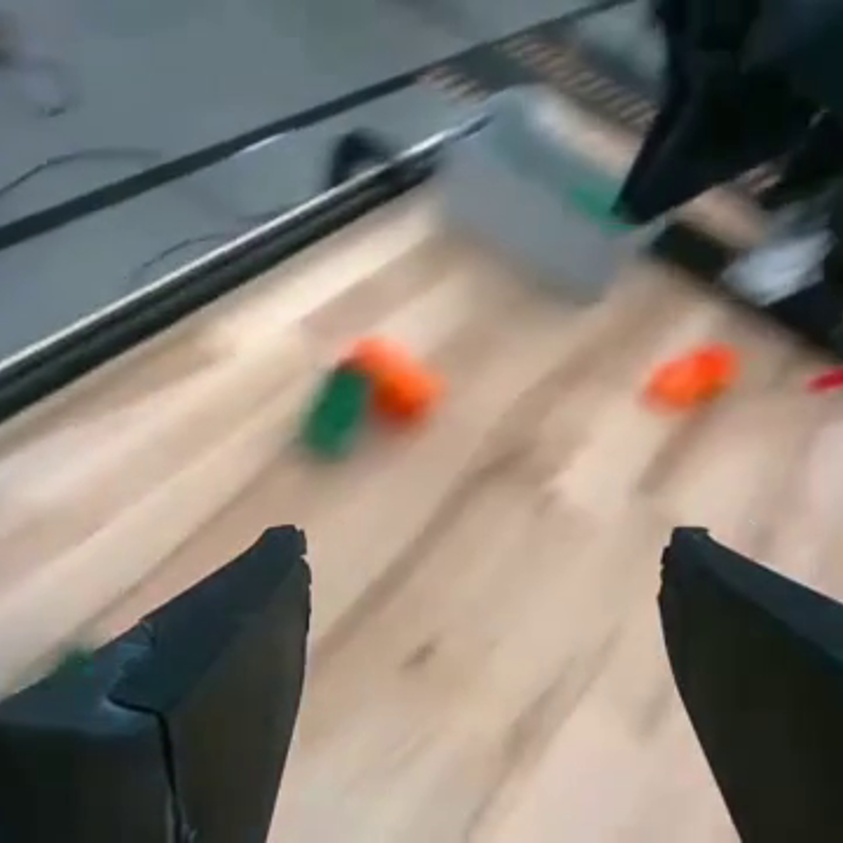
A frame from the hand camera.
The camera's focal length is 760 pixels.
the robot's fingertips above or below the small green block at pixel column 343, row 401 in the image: below
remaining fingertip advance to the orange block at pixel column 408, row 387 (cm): 39
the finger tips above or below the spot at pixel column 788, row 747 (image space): above
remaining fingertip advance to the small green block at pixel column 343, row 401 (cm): 37
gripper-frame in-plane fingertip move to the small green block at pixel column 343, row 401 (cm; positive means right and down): -6, 10
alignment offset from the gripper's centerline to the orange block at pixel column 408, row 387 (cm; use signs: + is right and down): -2, 9
